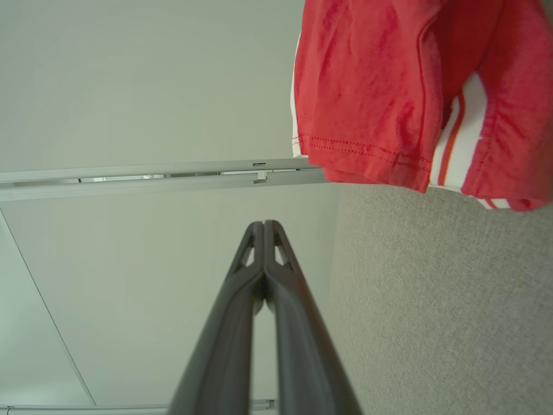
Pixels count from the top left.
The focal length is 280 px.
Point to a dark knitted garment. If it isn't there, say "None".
None

